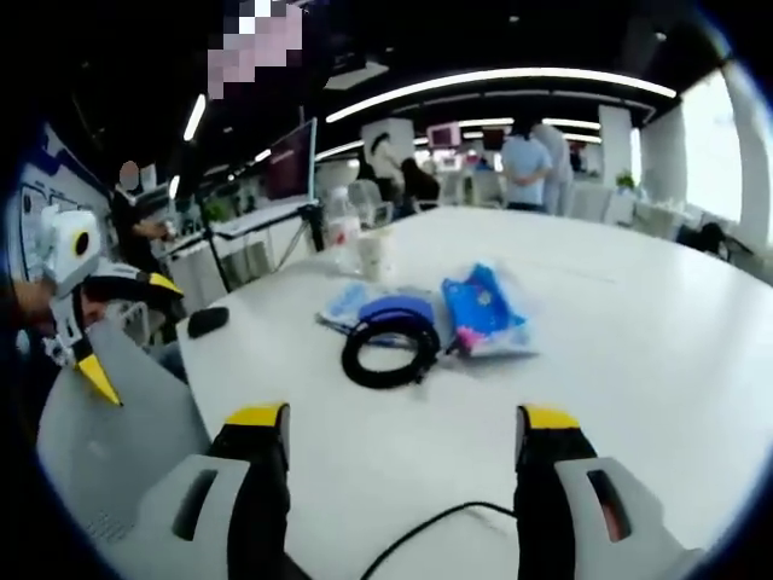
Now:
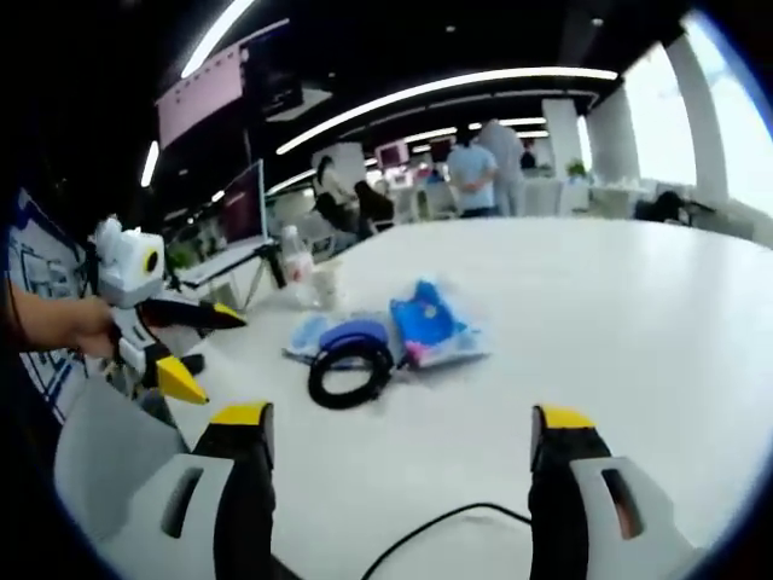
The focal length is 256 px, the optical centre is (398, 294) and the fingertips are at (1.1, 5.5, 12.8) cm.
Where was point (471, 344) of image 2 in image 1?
[526, 340]
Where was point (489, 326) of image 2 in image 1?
[541, 325]
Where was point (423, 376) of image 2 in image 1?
[470, 365]
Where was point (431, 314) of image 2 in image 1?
[485, 301]
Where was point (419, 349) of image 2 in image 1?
[471, 337]
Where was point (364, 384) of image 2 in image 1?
[405, 365]
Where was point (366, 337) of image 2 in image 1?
[413, 315]
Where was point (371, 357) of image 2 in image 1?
[416, 336]
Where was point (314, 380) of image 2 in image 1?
[349, 352]
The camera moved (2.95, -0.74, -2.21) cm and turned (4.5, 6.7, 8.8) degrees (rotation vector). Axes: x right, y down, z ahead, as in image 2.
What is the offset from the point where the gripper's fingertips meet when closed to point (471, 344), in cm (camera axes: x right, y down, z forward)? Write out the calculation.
Same point in image 1: (526, 340)
Lens distortion: too large to triangulate
Depth by eye ≈ 27.3 cm
Right of the camera ≈ 8.2 cm
Down from the camera ≈ 5.6 cm
Offset = (right, down, depth) − fingertips = (8.2, 5.6, 27.3) − (1.1, 5.5, 12.8) = (7.1, 0.1, 14.5) cm
If I closed now, would that point be between the fingertips? no
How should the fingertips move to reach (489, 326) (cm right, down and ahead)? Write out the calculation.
Same point in image 1: (541, 325)
Lens distortion: too large to triangulate
Depth by eye ≈ 34.1 cm
Right of the camera ≈ 12.8 cm
Down from the camera ≈ 4.5 cm
Offset = (right, down, depth) − fingertips = (12.8, 4.5, 34.1) − (1.1, 5.5, 12.8) = (11.7, -1.0, 21.3) cm
If I closed now, would that point be between the fingertips? no
